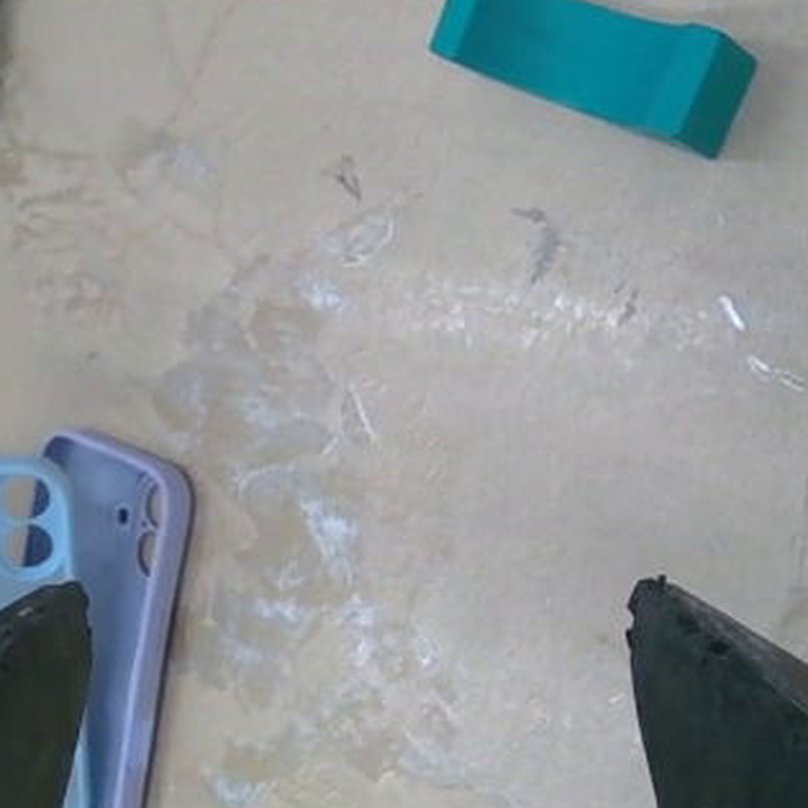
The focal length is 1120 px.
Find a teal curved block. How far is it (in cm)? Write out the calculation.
Position in the image: (593, 57)
Opposite edges: (574, 108), (609, 9)
Span in pixels = √((609 − 574)² + (108 − 9)²) = 105 px
Real span ≈ 2.5 cm
Distance = focal length × real span / span in pixels = 1120 × 2.5 / 105 = 26.7 cm
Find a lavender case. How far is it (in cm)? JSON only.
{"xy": [132, 583], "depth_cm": 38.3}
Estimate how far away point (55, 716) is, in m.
0.132
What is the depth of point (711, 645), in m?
0.114
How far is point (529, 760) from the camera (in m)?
0.303
